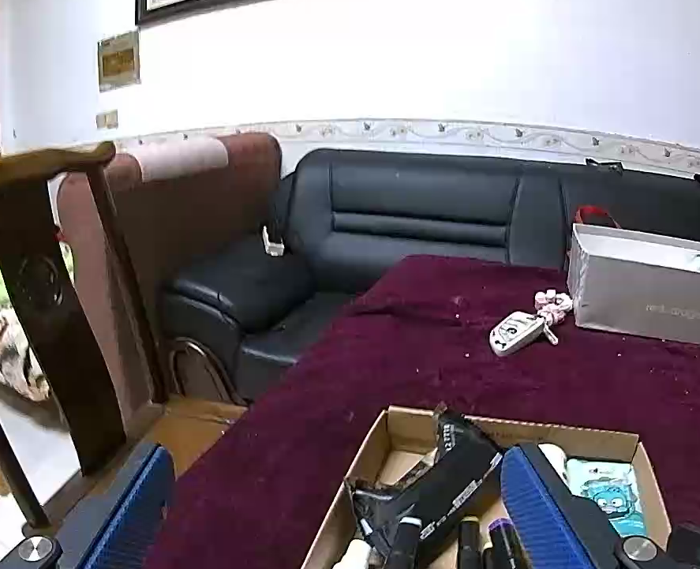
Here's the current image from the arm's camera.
Work out how far the point at [331, 380] is from the point at [225, 72]. Measure in meters.
Answer: around 1.90 m
How far is the point at [331, 380] from where the picture was taken? Measure in meters.
Answer: around 0.45 m
If I'm looking through this camera, how far away is the point at [142, 9]? Measure in meters.
Answer: around 1.95 m
i need the depth for the point at [368, 395]
Measure in meters.
Answer: around 0.43 m
